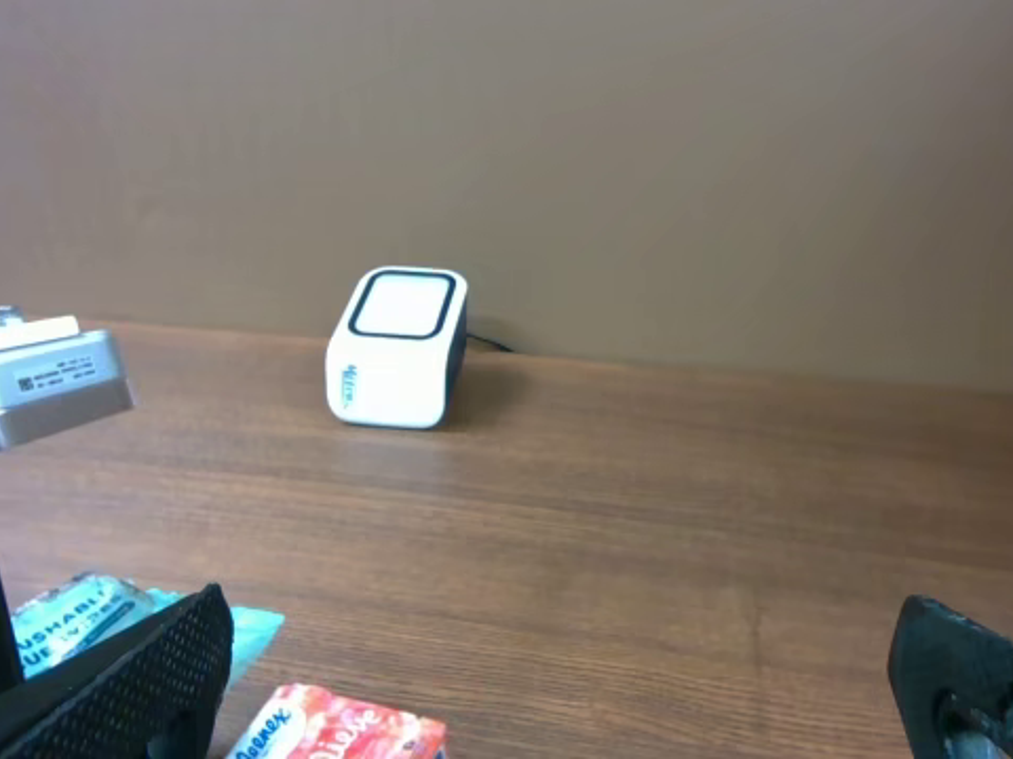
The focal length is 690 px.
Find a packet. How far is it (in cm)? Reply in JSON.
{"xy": [311, 724], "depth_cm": 25.5}
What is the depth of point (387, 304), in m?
0.530
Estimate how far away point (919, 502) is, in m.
0.453
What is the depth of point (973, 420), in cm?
56.1
